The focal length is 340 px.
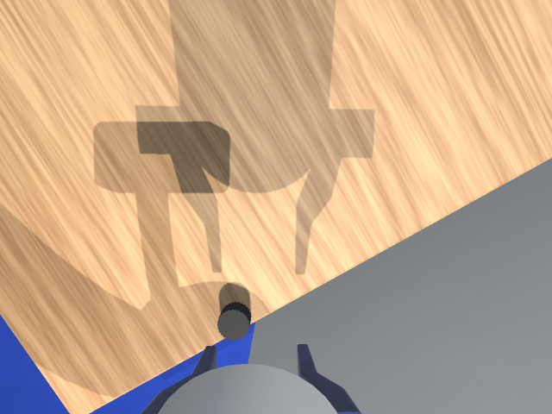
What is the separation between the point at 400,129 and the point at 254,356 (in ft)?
1.53

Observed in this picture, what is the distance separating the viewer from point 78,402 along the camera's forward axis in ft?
0.68

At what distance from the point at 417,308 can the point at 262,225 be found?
0.32 metres

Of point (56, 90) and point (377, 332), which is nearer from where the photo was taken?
point (56, 90)

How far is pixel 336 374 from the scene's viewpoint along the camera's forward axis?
389 millimetres

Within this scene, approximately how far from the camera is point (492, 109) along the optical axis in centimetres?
18.2

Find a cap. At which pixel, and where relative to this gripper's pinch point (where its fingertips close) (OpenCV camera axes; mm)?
(234, 321), offset (-14, -10, 23)

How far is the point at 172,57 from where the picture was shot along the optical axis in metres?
0.18

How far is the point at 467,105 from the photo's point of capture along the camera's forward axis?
0.598 feet

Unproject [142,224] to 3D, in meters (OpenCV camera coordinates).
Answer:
(-0.077, 0.010, 0.194)

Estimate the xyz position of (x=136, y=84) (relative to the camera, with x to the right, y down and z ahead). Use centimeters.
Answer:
(-7.7, -6.7, 18.5)

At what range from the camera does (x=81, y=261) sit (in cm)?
19.8

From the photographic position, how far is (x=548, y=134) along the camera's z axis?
0.18m

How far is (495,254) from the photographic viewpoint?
437mm

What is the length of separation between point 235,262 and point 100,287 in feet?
0.27

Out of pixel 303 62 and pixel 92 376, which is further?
pixel 92 376

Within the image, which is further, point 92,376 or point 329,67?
point 92,376

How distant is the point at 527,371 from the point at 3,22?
1.401 ft
